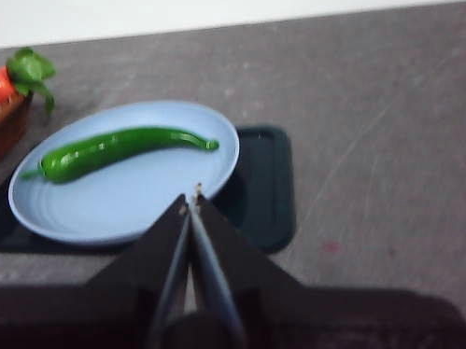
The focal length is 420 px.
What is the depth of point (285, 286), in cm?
7.8
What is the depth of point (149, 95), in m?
0.543
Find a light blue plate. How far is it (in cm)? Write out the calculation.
Pixel: (105, 208)
Opposite edges: (22, 224), (223, 116)
Span in the image = √((223 − 22)² + (224 − 116)²) = 228 px
True span ≈ 19.5 cm
Depth = focal length × true span ÷ span in the image = 420 × 19.5 ÷ 228 = 35.9 cm
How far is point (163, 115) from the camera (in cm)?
43.9
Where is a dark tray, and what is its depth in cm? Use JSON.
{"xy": [254, 200], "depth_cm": 33.6}
